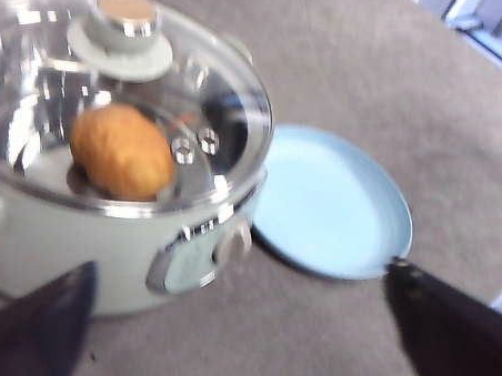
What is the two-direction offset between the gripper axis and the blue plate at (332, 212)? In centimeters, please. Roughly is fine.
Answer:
The in-plane displacement from the gripper axis to the blue plate at (332, 212) amounts to 9 cm to the right and 16 cm down.
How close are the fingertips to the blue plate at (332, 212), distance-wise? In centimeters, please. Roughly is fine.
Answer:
My estimate: 42 cm.
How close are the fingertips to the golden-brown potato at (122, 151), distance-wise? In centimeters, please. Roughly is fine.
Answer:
My estimate: 26 cm.
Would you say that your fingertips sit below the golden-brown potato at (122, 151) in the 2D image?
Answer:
Yes.
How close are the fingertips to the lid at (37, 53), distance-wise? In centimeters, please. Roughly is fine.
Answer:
My estimate: 34 cm.
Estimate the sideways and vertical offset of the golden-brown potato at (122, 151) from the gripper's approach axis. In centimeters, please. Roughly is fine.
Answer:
The gripper should go 9 cm to the left and 4 cm down.
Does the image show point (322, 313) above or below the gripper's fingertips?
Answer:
Point (322, 313) appears below the gripper's fingertips in the image.
